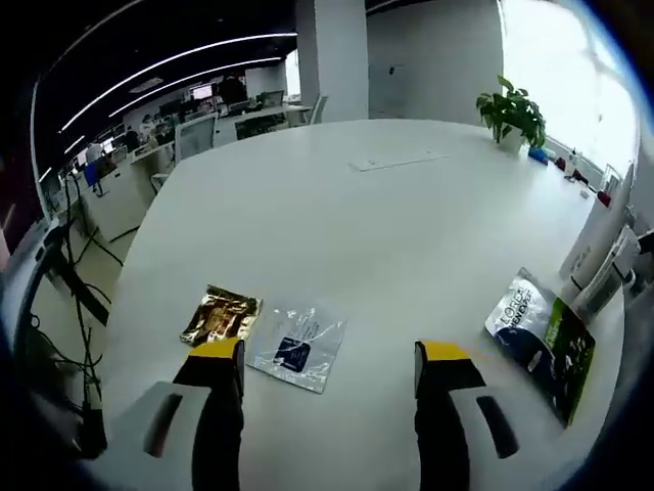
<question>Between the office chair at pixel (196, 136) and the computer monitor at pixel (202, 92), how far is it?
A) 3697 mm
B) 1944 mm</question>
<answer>A) 3697 mm</answer>
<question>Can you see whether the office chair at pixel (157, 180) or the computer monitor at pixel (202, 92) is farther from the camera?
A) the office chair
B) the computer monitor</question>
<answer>B) the computer monitor</answer>
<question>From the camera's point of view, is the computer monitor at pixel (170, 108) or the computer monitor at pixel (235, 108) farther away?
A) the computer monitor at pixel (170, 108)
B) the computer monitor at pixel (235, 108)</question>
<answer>A) the computer monitor at pixel (170, 108)</answer>
